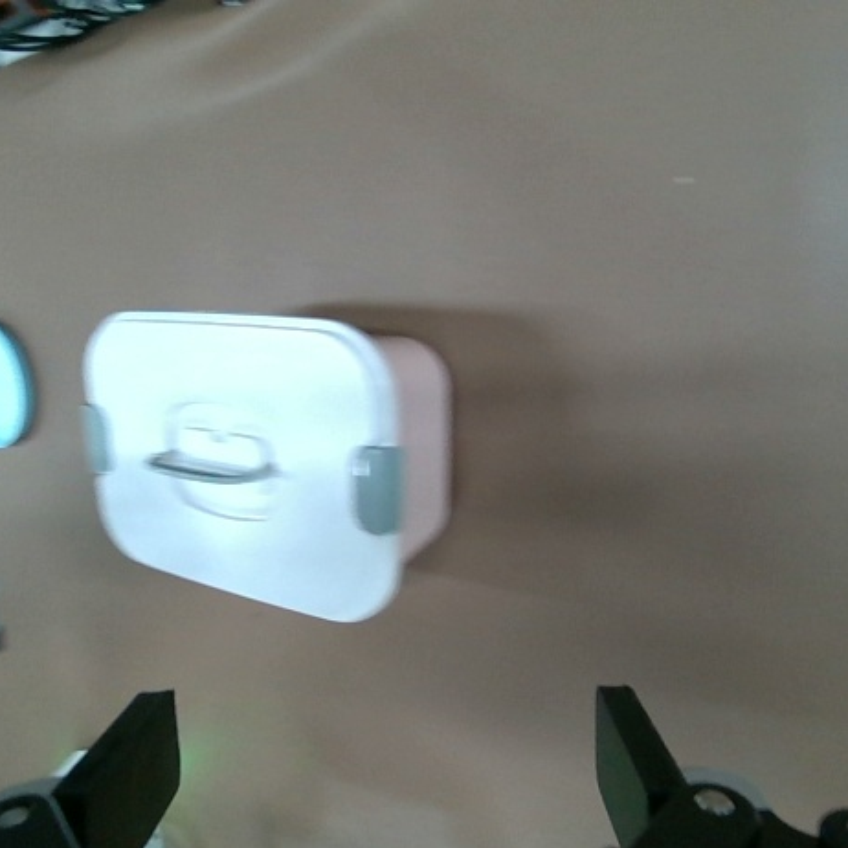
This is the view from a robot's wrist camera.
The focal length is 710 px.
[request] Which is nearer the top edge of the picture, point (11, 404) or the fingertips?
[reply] Point (11, 404)
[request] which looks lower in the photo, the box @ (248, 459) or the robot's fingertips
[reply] The robot's fingertips
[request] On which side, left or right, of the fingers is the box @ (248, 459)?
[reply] Left
